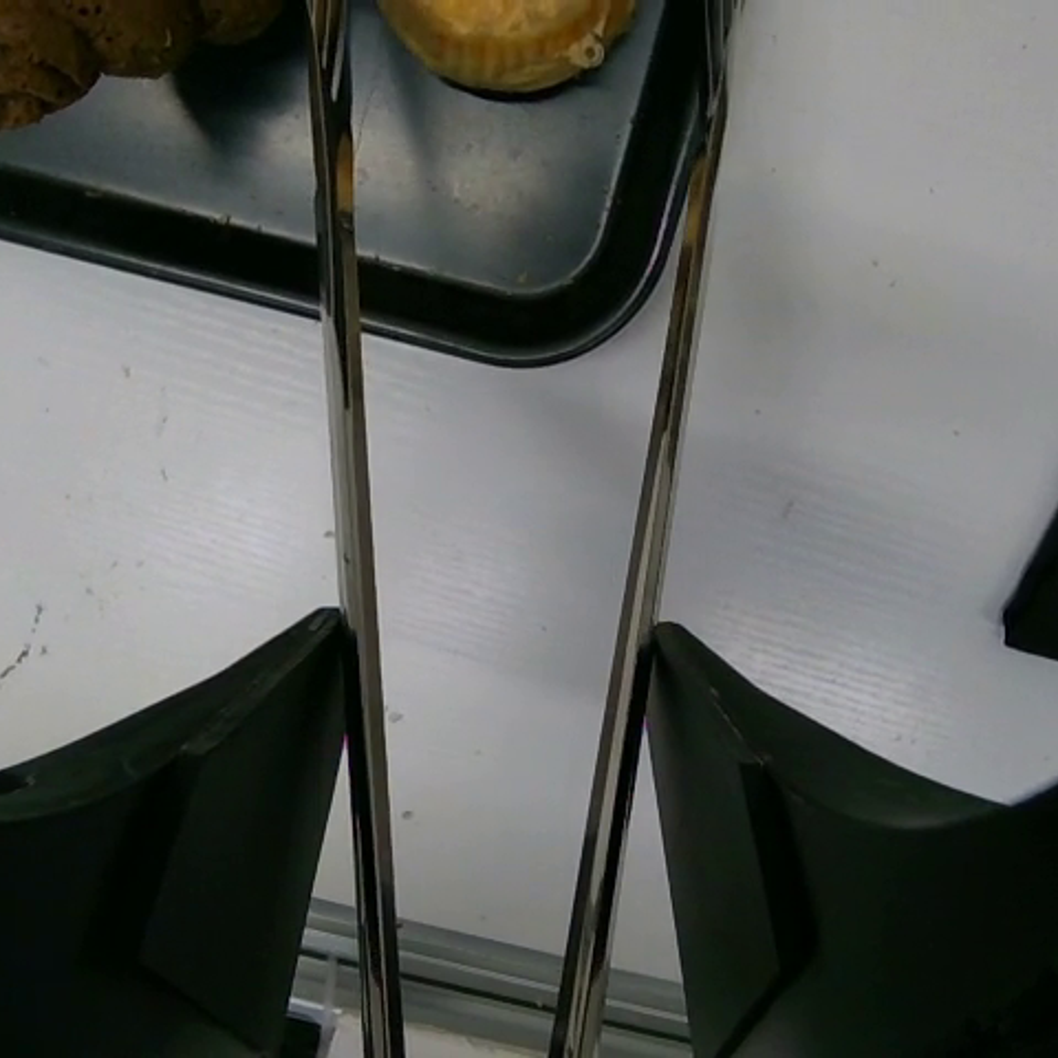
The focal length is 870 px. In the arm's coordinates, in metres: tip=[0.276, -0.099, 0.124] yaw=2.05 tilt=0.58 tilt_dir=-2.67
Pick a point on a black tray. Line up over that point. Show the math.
Black tray: pixel (516, 221)
Going straight down, the gripper lands at: (510, 480)
Error right in the picture ≈ 0.002 m
Error up in the picture ≈ 0.072 m
Picture right, in the arm's axes = (cos(yaw), sin(yaw)) = (cos(2.05), sin(2.05)) = (-0.461, 0.887)
Picture up, in the arm's axes = (-sin(yaw), cos(yaw)) = (-0.887, -0.461)
Move = error right × picture right + error up × picture up = 0.002 × (-0.461, 0.887) + 0.072 × (-0.887, -0.461) = (-0.065, -0.031) m
New position = tip + move = (0.276, -0.099) + (-0.065, -0.031) = (0.211, -0.130) m
Length of the move = √((-0.065)² + (-0.031)²) = 0.072 m
Lined up already (within 0.02 m)? 0.072 ≥ 0.02, so no
